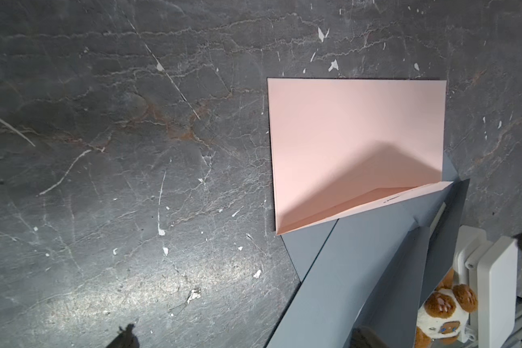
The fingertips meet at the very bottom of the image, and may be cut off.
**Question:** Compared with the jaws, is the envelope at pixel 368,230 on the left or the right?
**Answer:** right

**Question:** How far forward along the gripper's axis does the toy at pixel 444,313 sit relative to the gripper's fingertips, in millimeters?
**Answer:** about 145 mm

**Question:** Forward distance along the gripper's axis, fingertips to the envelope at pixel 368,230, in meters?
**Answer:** about 0.162 m

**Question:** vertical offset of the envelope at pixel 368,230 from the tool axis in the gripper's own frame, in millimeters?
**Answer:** down: 64 mm

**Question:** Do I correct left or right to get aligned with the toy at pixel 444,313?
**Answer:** right

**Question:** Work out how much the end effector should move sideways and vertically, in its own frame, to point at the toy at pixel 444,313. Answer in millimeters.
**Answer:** right: 216 mm, then down: 152 mm

